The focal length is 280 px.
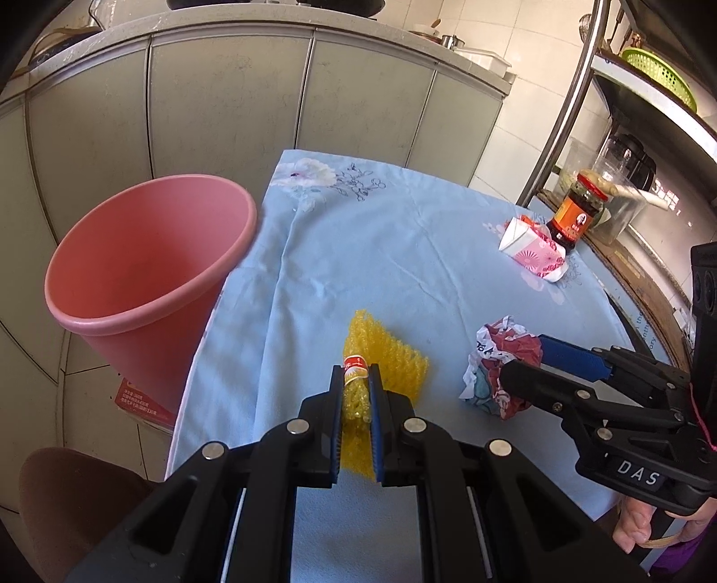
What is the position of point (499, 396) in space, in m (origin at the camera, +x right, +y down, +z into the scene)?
(0.079, 0.051, 0.132)

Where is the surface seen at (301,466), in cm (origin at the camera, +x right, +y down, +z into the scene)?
(-1.6, 4.6, 6.8)

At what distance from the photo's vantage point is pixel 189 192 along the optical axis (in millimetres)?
262

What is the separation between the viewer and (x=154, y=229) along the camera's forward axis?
272mm

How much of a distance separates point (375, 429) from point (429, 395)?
87mm

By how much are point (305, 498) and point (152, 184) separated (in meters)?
0.346

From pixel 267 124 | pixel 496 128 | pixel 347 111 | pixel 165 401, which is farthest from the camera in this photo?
pixel 496 128

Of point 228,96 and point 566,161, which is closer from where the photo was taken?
point 566,161

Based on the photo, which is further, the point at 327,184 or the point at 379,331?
the point at 327,184

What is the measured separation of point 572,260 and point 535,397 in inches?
15.72

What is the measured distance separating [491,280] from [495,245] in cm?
8.3

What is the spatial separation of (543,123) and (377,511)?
3.730 feet

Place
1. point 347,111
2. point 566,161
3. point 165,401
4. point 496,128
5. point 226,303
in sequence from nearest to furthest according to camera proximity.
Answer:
1. point 226,303
2. point 165,401
3. point 566,161
4. point 347,111
5. point 496,128

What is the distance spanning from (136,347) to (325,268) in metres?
0.156

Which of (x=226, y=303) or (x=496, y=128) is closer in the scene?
(x=226, y=303)

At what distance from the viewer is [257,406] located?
12.4 centimetres

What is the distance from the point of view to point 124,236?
0.794 ft

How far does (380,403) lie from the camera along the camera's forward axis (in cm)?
9.2

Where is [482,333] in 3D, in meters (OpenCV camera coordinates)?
(0.078, 0.018, 0.157)

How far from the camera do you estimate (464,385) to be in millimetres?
168

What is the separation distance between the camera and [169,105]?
39.9 centimetres

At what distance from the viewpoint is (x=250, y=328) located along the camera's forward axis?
0.502 feet

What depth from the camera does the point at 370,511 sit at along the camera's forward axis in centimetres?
10.4
